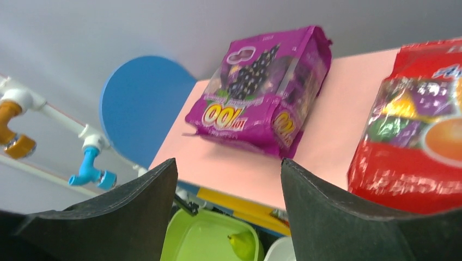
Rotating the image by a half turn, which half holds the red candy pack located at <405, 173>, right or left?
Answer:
Left
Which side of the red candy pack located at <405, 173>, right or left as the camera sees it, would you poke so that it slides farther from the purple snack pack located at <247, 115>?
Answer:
Left
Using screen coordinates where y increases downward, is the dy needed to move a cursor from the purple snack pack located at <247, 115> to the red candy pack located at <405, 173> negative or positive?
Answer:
Positive
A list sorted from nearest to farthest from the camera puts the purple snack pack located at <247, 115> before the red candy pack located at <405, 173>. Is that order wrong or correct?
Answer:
Wrong
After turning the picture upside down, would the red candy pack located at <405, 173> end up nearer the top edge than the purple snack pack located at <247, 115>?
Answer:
Yes
